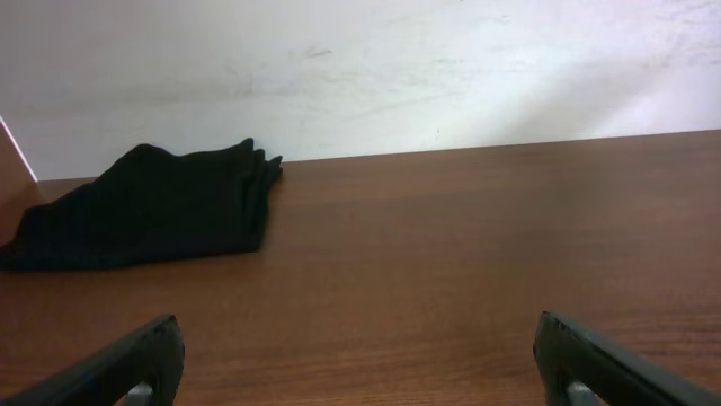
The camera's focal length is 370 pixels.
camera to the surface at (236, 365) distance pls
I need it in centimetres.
roughly 29.0 centimetres

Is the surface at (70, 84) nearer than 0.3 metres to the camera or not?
no

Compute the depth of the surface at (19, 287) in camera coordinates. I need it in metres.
roughly 0.393 metres

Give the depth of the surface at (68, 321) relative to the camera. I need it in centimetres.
roughly 34.4 centimetres

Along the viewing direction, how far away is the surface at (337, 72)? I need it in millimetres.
roughly 561 millimetres

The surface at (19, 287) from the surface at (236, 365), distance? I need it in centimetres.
roughly 29.3 centimetres

